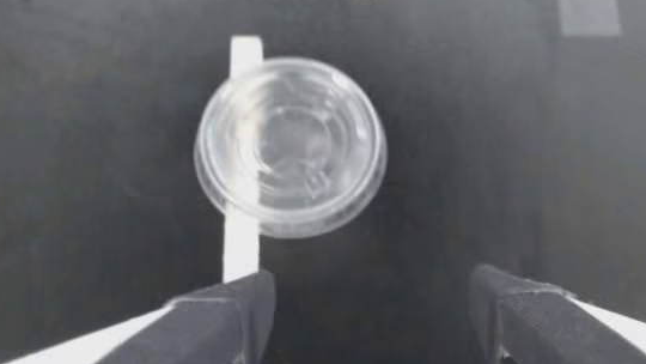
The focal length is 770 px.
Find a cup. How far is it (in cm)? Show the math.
Position in the image: (290, 147)
Edges: (208, 103), (376, 192)
Size in pixels = √((376 − 208)² + (192 − 103)²) = 190 px
Real size ≈ 5.2 cm
Distance from the camera = focal length × real size ÷ size in pixels = 770 × 5.2 ÷ 190 = 21.1 cm
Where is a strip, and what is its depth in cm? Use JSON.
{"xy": [244, 224], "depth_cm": 20.9}
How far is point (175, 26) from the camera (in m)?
0.227
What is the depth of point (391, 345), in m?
0.202
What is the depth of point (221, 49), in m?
0.225
